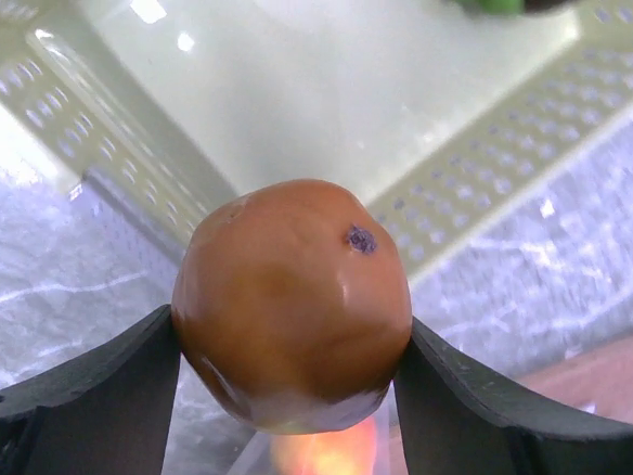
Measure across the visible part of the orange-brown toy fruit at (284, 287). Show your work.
Real size ≈ 6.2 cm
Opposite edges: (252, 193), (334, 430)
Size in the image = sqrt((334 - 252)^2 + (430 - 193)^2) = 251 px
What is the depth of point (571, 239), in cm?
38.9
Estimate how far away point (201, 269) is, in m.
0.108
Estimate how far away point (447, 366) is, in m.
0.097
